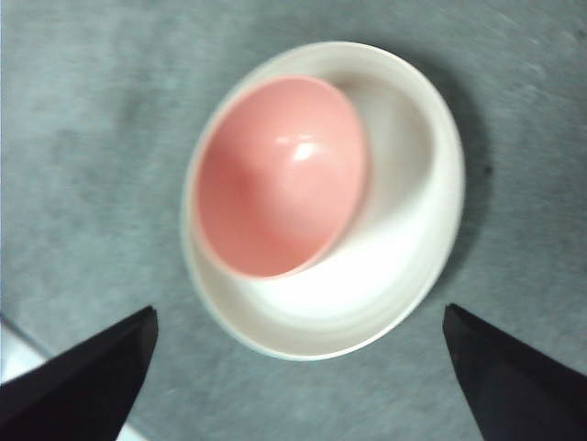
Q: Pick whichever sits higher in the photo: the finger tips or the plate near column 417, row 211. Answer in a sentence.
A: The plate near column 417, row 211 is higher in the photo.
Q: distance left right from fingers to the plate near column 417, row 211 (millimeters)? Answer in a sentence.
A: Measured left/right from the fingertips, the plate near column 417, row 211 sits 69 mm right.
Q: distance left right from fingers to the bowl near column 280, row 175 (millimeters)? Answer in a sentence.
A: Measured left/right from the fingertips, the bowl near column 280, row 175 sits 15 mm left.
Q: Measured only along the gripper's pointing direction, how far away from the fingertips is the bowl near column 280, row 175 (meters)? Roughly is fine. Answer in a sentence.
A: The remaining forward travel before the fingers are even with the bowl near column 280, row 175 is 0.18 m.
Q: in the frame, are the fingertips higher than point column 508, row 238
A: No.
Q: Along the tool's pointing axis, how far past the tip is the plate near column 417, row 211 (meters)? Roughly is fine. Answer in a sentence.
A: The plate near column 417, row 211 lies ahead of the gripper tips, along the gripper axis, by 0.13 m.
